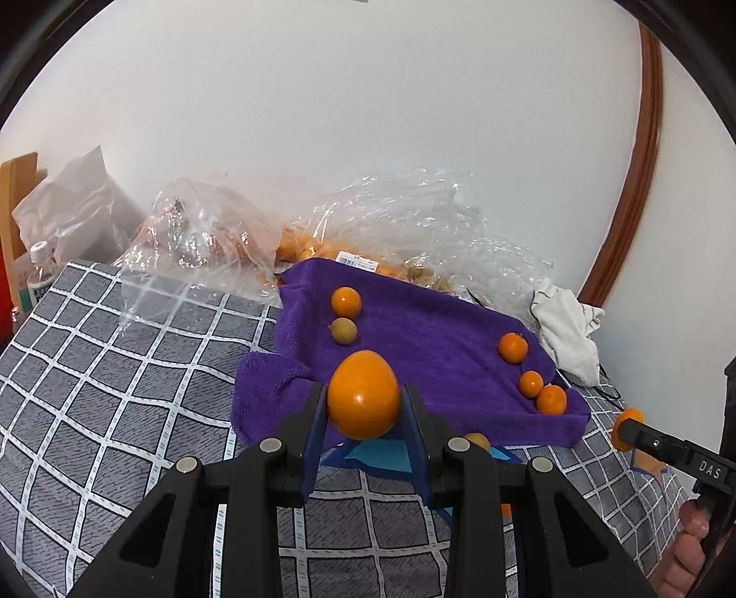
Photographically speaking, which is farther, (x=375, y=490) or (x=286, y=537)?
(x=375, y=490)

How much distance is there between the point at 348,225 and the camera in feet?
1.324

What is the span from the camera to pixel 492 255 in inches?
17.74

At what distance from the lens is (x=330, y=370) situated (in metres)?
0.232

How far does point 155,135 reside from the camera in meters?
0.316

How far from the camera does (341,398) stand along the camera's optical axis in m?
0.108

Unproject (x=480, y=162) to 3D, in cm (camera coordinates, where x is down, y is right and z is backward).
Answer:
(-28.6, 21.4, -42.6)

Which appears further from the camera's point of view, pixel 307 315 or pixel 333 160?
pixel 333 160

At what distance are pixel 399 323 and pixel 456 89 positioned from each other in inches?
16.48

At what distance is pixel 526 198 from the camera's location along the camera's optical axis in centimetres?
46.8

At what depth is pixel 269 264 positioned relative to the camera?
0.287 m

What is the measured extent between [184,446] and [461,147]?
544mm

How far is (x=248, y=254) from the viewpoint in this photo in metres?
0.284

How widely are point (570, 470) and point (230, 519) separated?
316 millimetres

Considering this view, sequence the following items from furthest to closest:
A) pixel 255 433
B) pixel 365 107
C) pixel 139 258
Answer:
pixel 365 107
pixel 139 258
pixel 255 433

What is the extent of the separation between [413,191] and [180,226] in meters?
0.321

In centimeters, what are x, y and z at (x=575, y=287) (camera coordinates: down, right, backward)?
(-8.7, 57.1, -60.3)

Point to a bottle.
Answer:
(39, 276)

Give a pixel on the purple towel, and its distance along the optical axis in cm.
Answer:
(428,331), 34.3 cm
